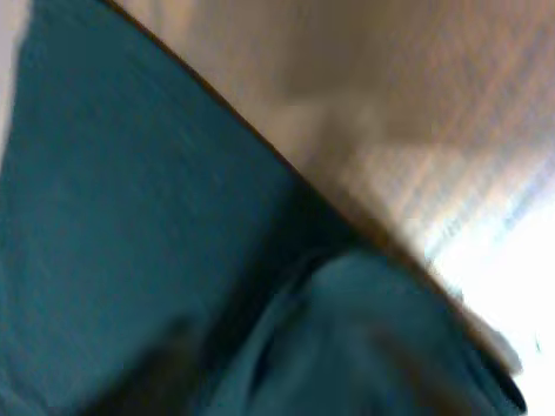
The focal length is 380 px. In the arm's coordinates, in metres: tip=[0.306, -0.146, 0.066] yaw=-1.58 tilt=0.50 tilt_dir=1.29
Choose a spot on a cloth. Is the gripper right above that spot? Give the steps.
Cloth: pixel (173, 268)
Where the gripper would land: (355, 239)
Gap right in the image ≈ -0.099 m
Gap up in the image ≈ -0.036 m
Image right, in the arm's axes = (cos(yaw), sin(yaw)) = (cos(-1.58), sin(-1.58)) = (-0.009, -1.000)
Image up, in the arm's axes = (-sin(yaw), cos(yaw)) = (1.000, -0.009)
Move = gap right × image right + gap up × image up = -0.099 × (-0.009, -1.000) + (-0.036) × (1.000, -0.009) = (-0.035, 0.099) m
New position = tip + move = (0.306, -0.146) + (-0.035, 0.099) = (0.271, -0.047) m
Distance to move = √((-0.035)² + 0.099²) = 0.105 m
Lined up (within 0.02 m)? 0.105 ≥ 0.02, so no
